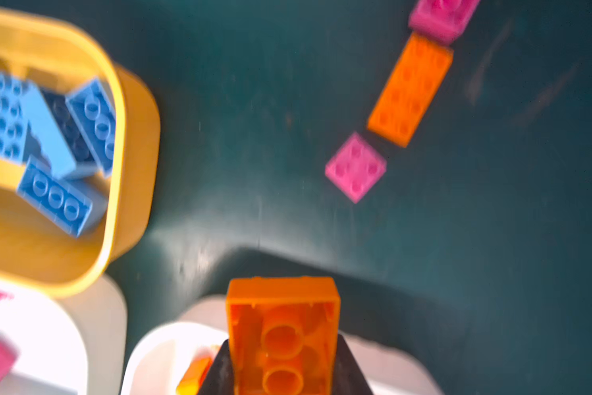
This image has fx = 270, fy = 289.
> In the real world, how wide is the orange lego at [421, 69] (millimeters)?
That'd be about 33 mm.
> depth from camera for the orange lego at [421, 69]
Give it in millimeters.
About 186 mm from the camera.
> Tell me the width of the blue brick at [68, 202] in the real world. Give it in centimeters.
Approximately 3.5 cm.
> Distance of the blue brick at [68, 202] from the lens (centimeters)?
I'd estimate 21.6 cm.
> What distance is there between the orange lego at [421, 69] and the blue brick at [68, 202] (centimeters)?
Roughly 28.4 cm.
